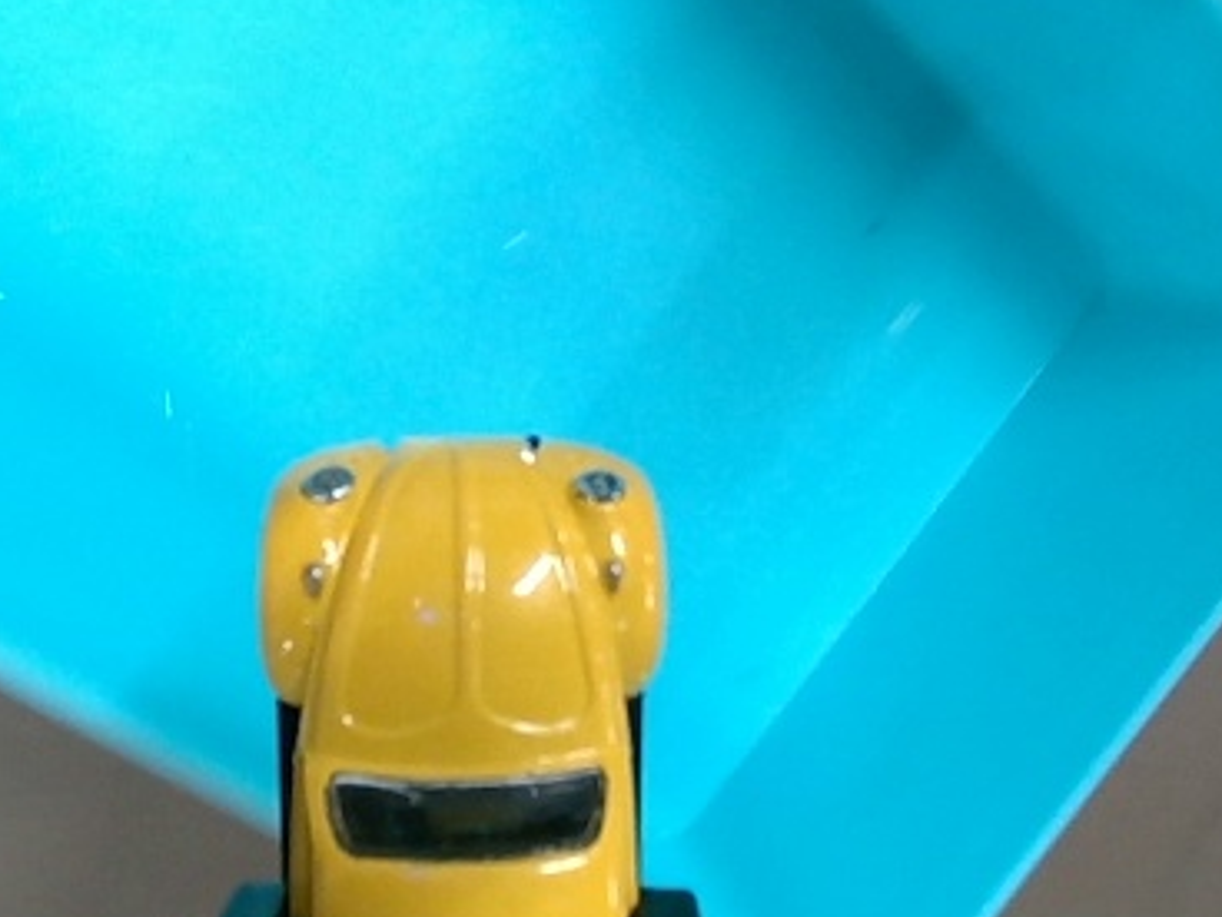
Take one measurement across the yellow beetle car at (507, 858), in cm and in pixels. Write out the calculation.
True span ≈ 3.9 cm
Edge pixels: (287, 858), (635, 858)
Span in the image = 635 - 287 = 348 px
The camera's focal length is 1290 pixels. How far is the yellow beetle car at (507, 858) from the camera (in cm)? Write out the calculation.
Depth = focal length · true span / span in the image = 1290 · 3.9 / 348 = 14.5 cm
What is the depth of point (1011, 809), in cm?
31.3
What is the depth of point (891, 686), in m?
0.37
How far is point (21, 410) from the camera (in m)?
0.31
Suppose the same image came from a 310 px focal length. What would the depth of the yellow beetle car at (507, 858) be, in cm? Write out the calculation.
Depth = focal length · true span / span in the image = 310 · 3.9 / 348 = 3.5 cm
